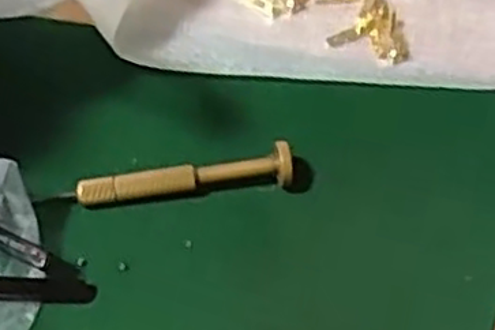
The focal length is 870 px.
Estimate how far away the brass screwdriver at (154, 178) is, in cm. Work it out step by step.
Opposite edges: (36, 200), (295, 170)
Actual span across the line of sight: about 9.0 cm
Apparent span = sqrt((295 - 36)^2 + (200 - 170)^2) = 261 px
Depth = focal length * actual span / apparent span = 870 * 9.0 / 261 = 30.0 cm
